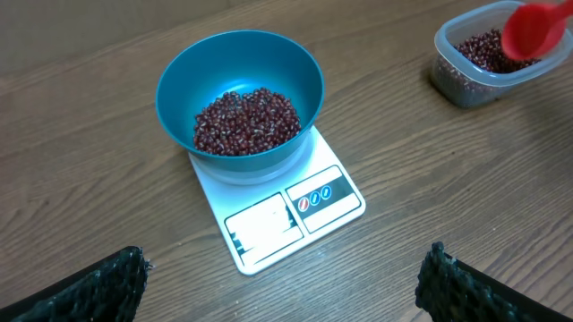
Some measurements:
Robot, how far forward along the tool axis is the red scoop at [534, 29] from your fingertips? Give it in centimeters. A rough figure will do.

around 31 cm

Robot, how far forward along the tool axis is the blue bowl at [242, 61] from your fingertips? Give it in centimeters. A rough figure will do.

around 30 cm

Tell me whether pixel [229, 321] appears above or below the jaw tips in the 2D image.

below

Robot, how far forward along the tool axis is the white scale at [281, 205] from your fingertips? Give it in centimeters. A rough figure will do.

around 19 cm

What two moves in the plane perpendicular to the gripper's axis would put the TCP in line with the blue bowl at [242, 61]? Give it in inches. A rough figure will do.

left by 2 in, then up by 1 in

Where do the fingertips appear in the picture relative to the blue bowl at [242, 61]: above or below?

below

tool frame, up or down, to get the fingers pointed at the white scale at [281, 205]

down

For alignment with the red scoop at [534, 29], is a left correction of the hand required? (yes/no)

no

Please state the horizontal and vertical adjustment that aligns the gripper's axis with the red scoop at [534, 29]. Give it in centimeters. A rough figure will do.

right by 29 cm, then up by 6 cm

